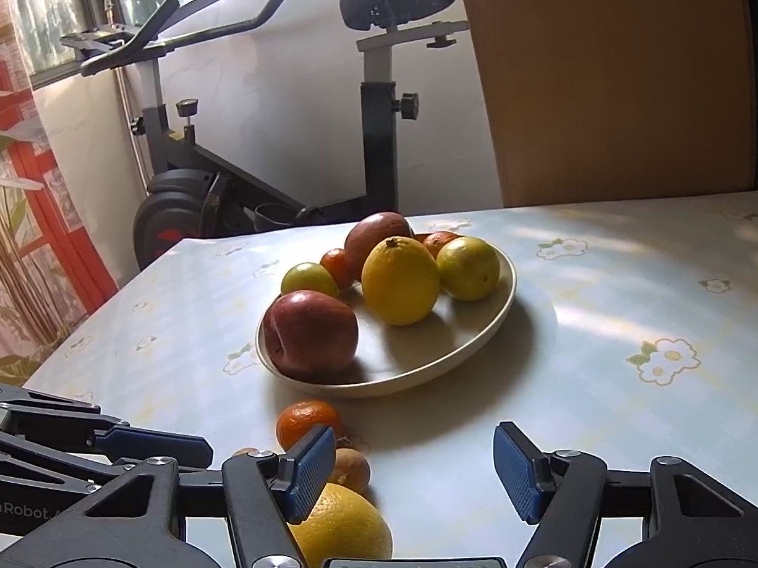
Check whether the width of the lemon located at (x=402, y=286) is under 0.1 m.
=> Yes
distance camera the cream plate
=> 0.308 m
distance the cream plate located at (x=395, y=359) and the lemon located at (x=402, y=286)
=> 0.049 m
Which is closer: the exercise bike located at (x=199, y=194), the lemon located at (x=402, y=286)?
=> The lemon
